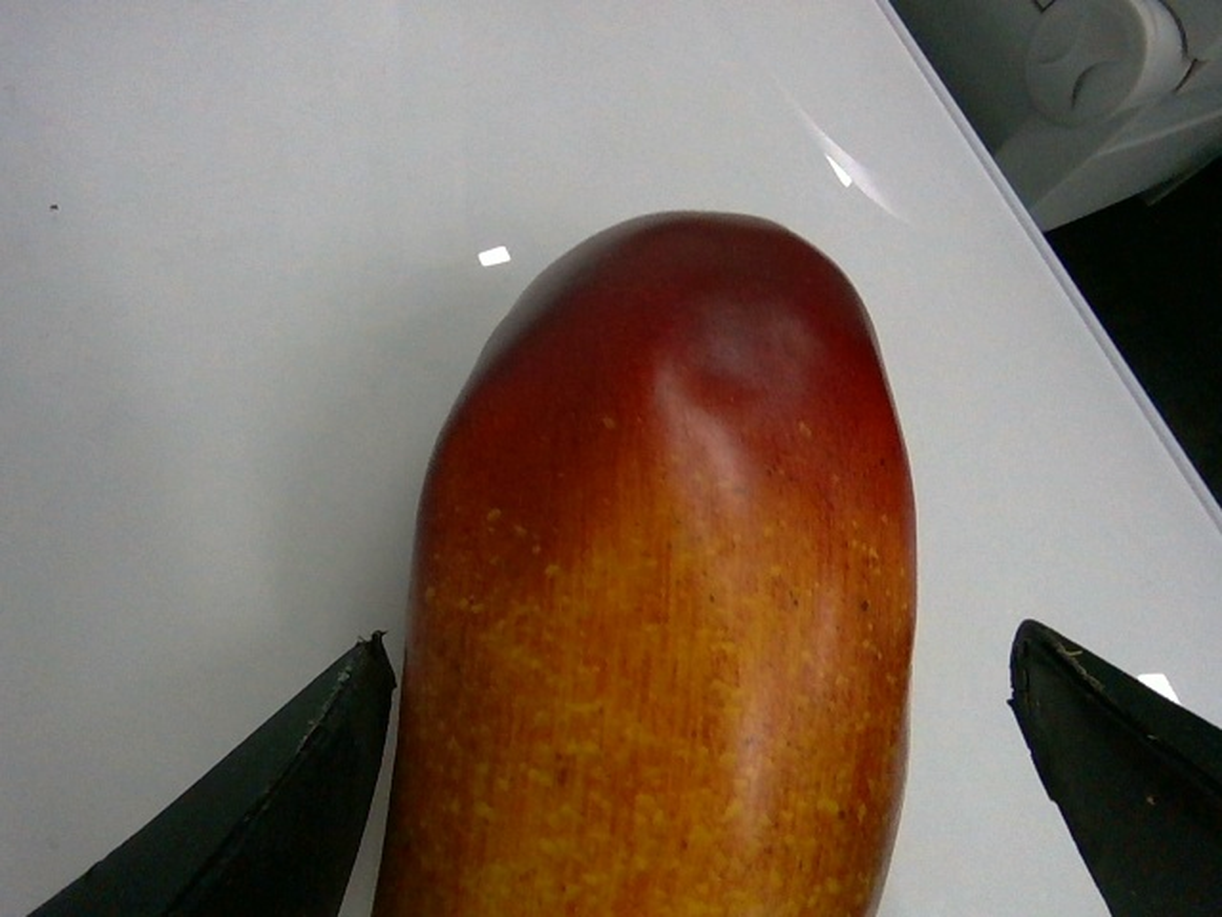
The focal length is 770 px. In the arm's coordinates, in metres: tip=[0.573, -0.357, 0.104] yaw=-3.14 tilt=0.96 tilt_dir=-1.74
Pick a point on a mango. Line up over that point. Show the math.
Mango: at (667, 610)
Spot straight below the gripper: (695, 648)
Error right in the image: about -0.013 m
Error up in the image: about -0.003 m
Image right, in the arm's axes = (cos(yaw), sin(yaw)) = (cos(-3.14), sin(-3.14)) = (-1.000, -0.002)
Image up, in the arm's axes = (-sin(yaw), cos(yaw)) = (0.002, -1.000)
Move = error right * image right + error up * image up = -0.013 * (-1.000, -0.002) + (-0.003) * (0.002, -1.000) = (0.013, 0.003) m
Target = tip + move = (0.573, -0.357) + (0.013, 0.003) = (0.586, -0.354) m
Length of the move = sqrt(0.013^2 + 0.003^2) = 0.013 m
Already lined up (within 0.02 m)? 0.013 < 0.02, so yes
